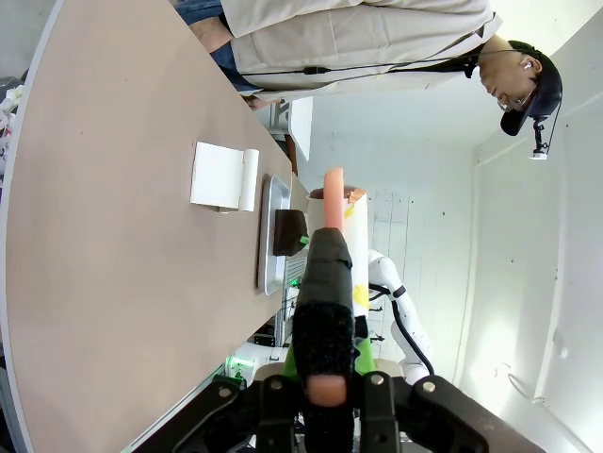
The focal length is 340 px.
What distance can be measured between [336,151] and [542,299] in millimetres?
2749

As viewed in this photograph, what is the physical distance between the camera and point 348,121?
139.45 inches

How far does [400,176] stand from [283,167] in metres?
2.862

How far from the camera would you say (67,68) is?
0.238 meters

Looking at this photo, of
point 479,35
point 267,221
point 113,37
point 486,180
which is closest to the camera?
point 113,37

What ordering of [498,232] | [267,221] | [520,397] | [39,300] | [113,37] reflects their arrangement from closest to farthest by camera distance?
[39,300] < [113,37] < [267,221] < [520,397] < [498,232]

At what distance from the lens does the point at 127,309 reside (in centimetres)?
37.5

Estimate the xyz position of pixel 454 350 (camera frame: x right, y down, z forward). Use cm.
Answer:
(182.9, 141.7, 364.2)

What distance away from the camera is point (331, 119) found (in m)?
3.543

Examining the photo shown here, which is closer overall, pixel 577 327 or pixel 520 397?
pixel 577 327

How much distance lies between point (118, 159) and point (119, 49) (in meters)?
0.127

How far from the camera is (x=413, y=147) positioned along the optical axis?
12.352ft

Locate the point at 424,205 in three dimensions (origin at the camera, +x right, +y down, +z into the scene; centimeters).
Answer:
(140.8, -30.2, 374.0)

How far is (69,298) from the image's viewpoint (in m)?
0.276

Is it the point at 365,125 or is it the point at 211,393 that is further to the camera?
the point at 365,125

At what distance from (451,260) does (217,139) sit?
3.621 m

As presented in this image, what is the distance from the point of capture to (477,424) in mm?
83

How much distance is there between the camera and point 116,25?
0.288 m

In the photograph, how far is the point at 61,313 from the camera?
264mm

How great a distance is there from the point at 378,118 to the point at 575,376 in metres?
2.930

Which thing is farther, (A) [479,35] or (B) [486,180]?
(B) [486,180]

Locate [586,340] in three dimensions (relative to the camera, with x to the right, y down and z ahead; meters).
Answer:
(1.819, 0.691, 1.552)

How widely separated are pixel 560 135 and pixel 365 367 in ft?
8.976
